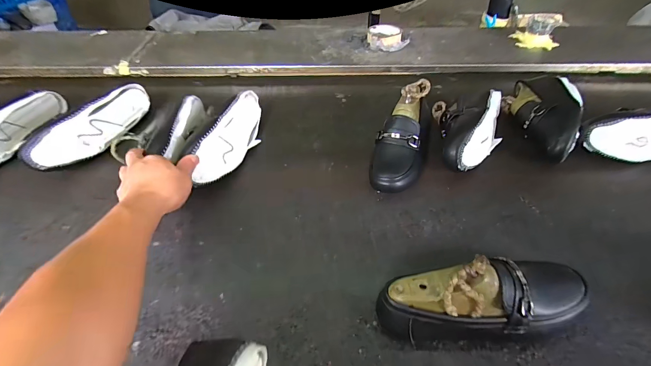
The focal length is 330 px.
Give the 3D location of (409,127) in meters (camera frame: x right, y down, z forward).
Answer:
(0.139, -0.092, 0.537)

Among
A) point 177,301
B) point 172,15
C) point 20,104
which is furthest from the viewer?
point 172,15

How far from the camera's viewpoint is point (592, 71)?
0.756m

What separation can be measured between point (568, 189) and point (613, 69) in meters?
0.459

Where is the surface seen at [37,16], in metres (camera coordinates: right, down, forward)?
(-1.686, -0.973, 1.906)

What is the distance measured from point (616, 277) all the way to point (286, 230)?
45.6 centimetres

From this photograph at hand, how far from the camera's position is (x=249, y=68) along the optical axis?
0.776 meters

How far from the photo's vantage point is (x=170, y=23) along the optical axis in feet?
4.558

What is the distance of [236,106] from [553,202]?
1.788 ft

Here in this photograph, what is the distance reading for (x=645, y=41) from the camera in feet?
2.804

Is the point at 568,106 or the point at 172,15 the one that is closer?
the point at 568,106

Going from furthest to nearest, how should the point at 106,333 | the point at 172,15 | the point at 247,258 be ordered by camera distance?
the point at 172,15 > the point at 247,258 > the point at 106,333

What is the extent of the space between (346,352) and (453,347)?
122 millimetres

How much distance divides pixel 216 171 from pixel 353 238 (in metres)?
0.244

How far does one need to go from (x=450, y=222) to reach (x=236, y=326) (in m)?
0.331

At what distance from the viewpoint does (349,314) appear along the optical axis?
1.309 feet

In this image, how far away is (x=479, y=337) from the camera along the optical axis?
1.241 ft

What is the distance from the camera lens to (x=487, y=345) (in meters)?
0.371

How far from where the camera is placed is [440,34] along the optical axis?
0.883 metres

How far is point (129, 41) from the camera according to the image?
0.909 metres

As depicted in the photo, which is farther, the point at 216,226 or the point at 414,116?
the point at 414,116

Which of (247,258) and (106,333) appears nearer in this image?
(106,333)

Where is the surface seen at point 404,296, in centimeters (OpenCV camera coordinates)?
(8.2, 11.8, 33.8)
